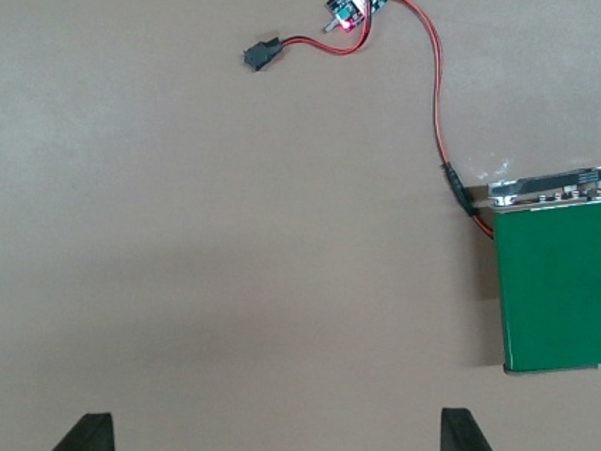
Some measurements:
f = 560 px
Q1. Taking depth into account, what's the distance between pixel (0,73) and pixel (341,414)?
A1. 50.7 cm

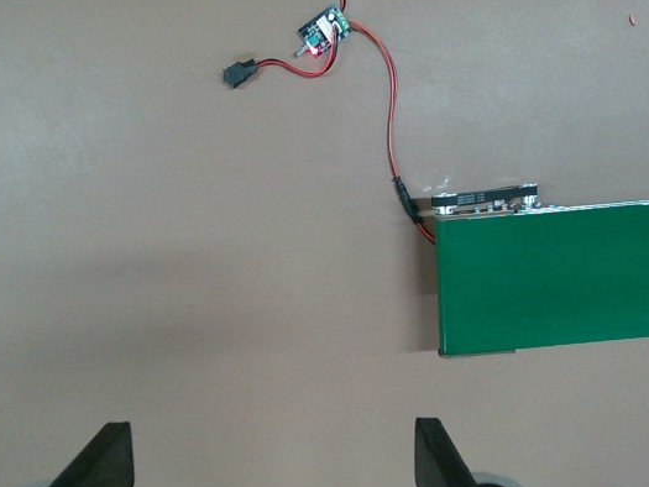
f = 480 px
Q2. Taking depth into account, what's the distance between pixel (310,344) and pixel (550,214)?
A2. 30.7 cm

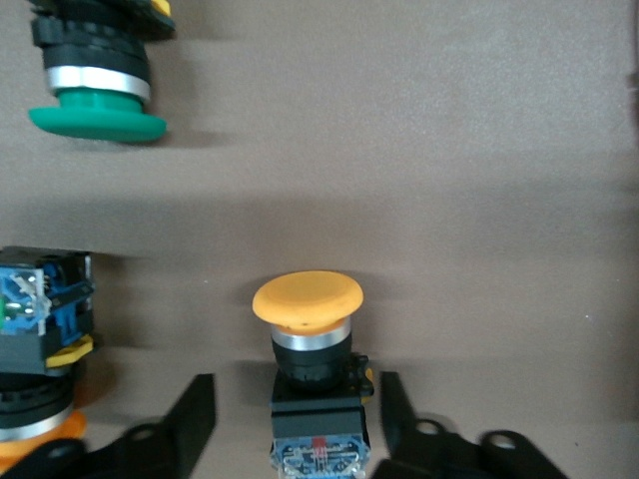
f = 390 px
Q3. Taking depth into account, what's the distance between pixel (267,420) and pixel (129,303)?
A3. 7.7 cm

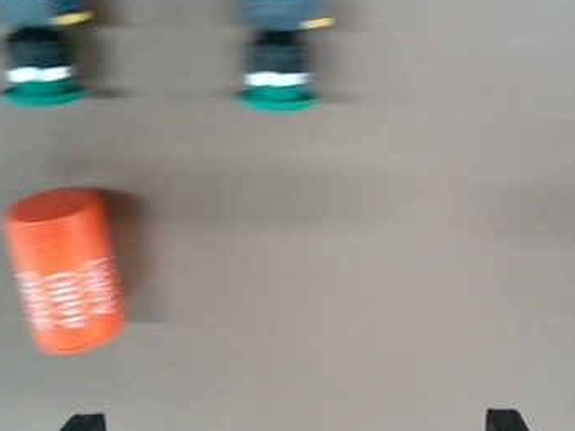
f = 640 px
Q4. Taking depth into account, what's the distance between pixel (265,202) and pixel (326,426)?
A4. 16.3 cm

